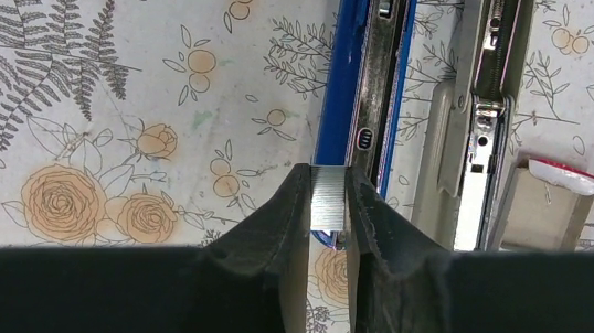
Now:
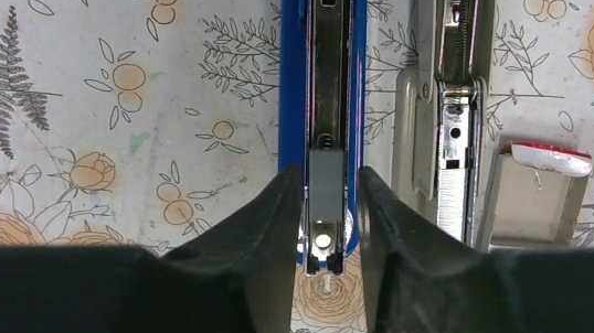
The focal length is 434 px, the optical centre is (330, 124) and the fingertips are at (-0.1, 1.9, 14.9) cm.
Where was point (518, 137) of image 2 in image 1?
[535, 154]
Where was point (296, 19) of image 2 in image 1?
[352, 27]
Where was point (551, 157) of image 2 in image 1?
[562, 174]
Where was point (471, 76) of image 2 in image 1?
[502, 94]
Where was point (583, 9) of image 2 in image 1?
out of view
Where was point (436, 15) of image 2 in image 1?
[478, 37]
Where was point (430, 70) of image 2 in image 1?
[466, 84]
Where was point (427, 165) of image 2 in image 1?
[455, 167]
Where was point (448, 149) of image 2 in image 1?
[475, 155]
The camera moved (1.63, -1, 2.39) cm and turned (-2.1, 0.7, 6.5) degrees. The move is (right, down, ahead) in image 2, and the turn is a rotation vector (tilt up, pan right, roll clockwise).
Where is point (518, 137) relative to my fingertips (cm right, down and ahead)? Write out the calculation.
Match in image 1: (535, 154)
Lens distortion: small
Without the rotation = (535, 154) rotated by (2.1, -0.7, -6.5) degrees = (530, 115)
Disparity in y = 115 − 137 = -22 px
Pixels from centre = 115 − 124 = -9 px
Depth = (focal length × move down − pixels from centre × move ahead) / disparity = (434 × (-1) − (-9) × 2.39) / (-22) = (-434 − (-21.51)) / (-22) = -412.49 / (-22) = 18.7 cm
Right of the camera = (x − centre x) × depth / focal length = (518 − 330) × 18.7 / 434 = 8.1 cm
Down from the camera = (y − centre y) × depth / focal length = (137 − 124) × 18.7 / 434 = 0.6 cm
From the fingertips = (right, down, depth) − fingertips = (8.1, 0.6, 18.7) − (-0.1, 1.9, 14.9) = (8.2, -1.3, 3.8) cm
If I closed now, would that point be between the fingertips? no
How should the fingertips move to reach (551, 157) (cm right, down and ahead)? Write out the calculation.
Match in image 1: (562, 174)
Lens distortion: small
Without the rotation = (562, 174) rotated by (2.1, -0.7, -6.5) degrees = (558, 132)
Disparity in y = 132 − 157 = -25 px
Pixels from centre = 132 − 124 = 8 px
Depth = (focal length × move down − pixels from centre × move ahead) / disparity = (434 × (-1) − 8 × 2.39) / (-25) = (-434 − 19.12) / (-25) = -453.12 / (-25) = 18.1 cm
Right of the camera = (x − centre x) × depth / focal length = (551 − 330) × 18.1 / 434 = 9.2 cm
Down from the camera = (y − centre y) × depth / focal length = (157 − 124) × 18.1 / 434 = 1.4 cm
From the fingertips = (right, down, depth) − fingertips = (9.2, 1.4, 18.1) − (-0.1, 1.9, 14.9) = (9.3, -0.5, 3.2) cm
If I closed now, would that point be between the fingertips? no
